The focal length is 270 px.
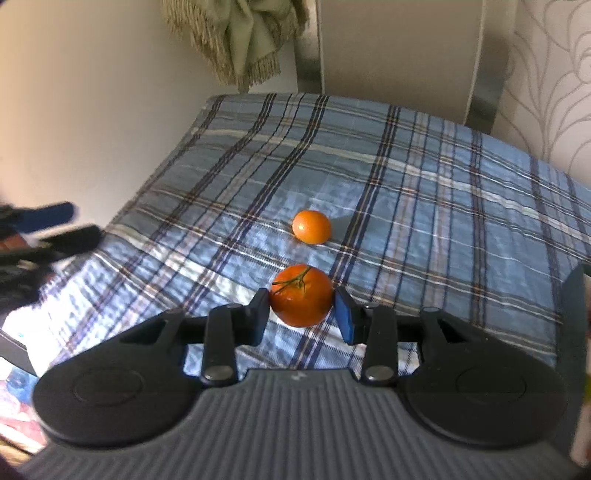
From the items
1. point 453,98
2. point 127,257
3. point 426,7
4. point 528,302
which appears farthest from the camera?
point 453,98

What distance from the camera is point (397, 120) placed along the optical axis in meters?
0.34

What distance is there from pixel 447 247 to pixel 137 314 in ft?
0.95

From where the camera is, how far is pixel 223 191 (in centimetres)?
30.8

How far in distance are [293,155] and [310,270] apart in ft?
0.78

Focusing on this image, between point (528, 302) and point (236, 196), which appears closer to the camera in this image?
point (528, 302)

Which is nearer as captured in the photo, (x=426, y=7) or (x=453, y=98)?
(x=426, y=7)

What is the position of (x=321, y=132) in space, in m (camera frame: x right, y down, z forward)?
(0.031, -0.131, 0.367)

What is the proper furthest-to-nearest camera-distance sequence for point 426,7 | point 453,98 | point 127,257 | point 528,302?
point 453,98 → point 426,7 → point 127,257 → point 528,302

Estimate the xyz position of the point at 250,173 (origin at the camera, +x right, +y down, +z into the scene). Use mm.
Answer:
(-59, -64, 324)

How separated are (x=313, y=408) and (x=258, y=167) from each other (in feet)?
1.02

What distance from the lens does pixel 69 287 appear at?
0.22 m

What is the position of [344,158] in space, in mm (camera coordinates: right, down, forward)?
(56, -84, 329)

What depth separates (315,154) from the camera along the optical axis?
0.34 metres

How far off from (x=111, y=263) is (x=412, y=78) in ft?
1.73

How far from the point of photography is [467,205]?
266 mm

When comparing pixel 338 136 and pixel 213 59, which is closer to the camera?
pixel 338 136

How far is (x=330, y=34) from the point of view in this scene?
1.340 feet

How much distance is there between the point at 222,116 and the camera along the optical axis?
0.42 metres

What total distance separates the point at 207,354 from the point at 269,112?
0.40 metres

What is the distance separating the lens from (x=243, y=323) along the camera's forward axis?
90mm

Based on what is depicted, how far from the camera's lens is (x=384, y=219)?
262 mm

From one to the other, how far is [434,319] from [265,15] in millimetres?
502
